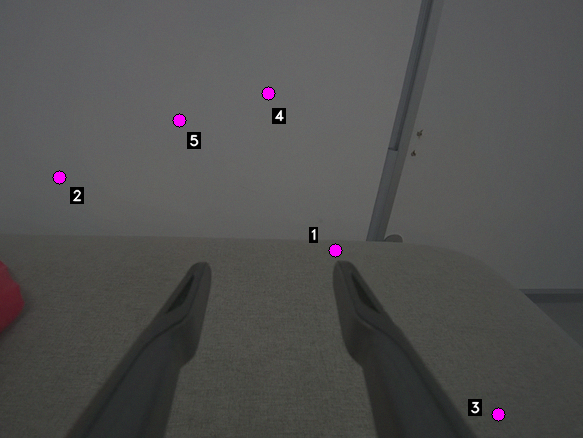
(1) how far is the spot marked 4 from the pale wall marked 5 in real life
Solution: Around 151 mm
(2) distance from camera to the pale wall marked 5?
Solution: Around 479 mm
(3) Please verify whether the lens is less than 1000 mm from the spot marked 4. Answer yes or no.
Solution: Yes
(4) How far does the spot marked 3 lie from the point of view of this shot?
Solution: Around 231 mm
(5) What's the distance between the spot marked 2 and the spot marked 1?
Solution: Around 478 mm
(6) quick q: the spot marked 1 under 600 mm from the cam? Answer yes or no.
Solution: Yes
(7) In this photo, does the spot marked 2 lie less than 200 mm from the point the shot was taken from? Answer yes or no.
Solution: No
